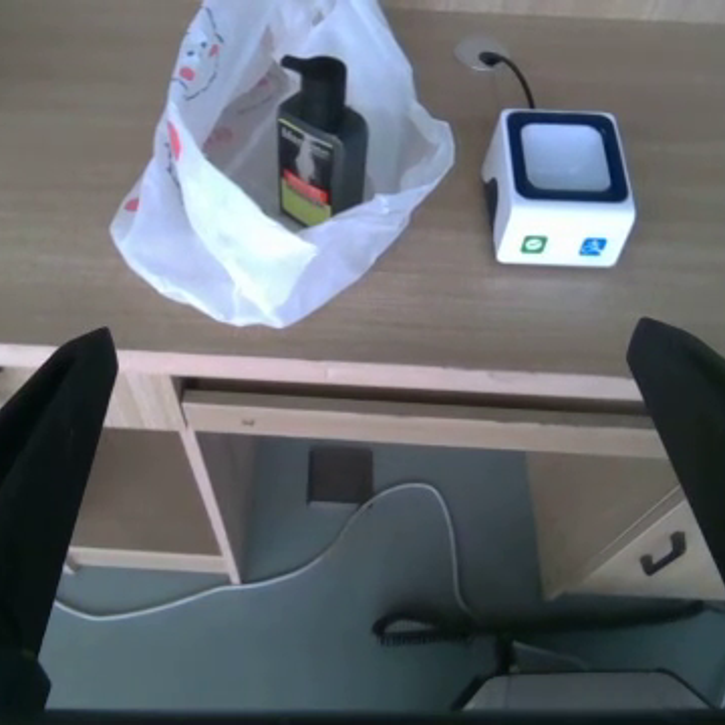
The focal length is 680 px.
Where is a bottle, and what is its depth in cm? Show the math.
Pixel: (319, 123)
Edges: (278, 140), (367, 140)
Size in pixels = 367 − 278 = 89 px
True size ≈ 6.2 cm
Depth = focal length × true size ÷ size in pixels = 680 × 6.2 ÷ 89 = 47.4 cm
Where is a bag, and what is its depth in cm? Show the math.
Pixel: (256, 270)
Edges: (165, 109), (416, 207)
Size in pixels = √((416 − 165)² + (207 − 109)²) = 269 px
True size ≈ 17.3 cm
Depth = focal length × true size ÷ size in pixels = 680 × 17.3 ÷ 269 = 43.7 cm
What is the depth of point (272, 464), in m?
1.176
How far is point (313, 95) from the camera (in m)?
0.430
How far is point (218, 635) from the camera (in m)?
1.018
